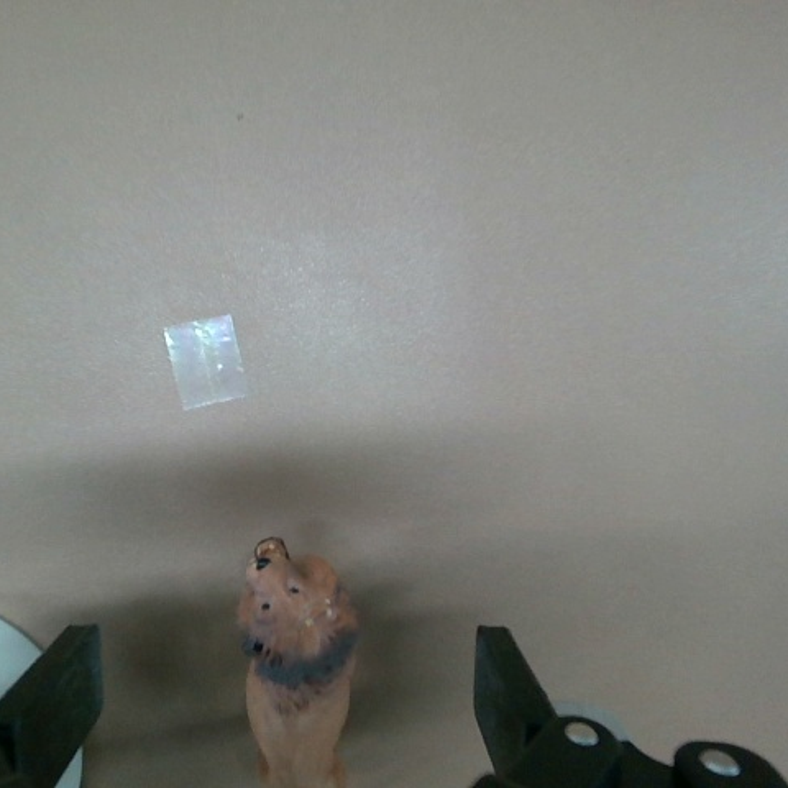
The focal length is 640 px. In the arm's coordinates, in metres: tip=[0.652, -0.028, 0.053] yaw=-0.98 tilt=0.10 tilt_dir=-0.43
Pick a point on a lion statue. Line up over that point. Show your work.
Lion statue: pixel (293, 673)
Spot straight below the gripper: (290, 641)
Error right in the picture ≈ 0.001 m
Error up in the picture ≈ -0.006 m
Picture right, in the arm's axes = (cos(yaw), sin(yaw)) = (cos(-0.98), sin(-0.98)) = (0.557, -0.830)
Picture up, in the arm's axes = (-sin(yaw), cos(yaw)) = (0.830, 0.557)
Move = error right × picture right + error up × picture up = 0.001 × (0.557, -0.830) + (-0.006) × (0.830, 0.557) = (-0.004, -0.004) m
Target = tip + move = (0.652, -0.028) + (-0.004, -0.004) = (0.648, -0.032) m
Distance to move = √((-0.004)² + (-0.004)²) = 0.006 m
Lined up before moving (within 0.02 m)? 0.006 < 0.02, so yes
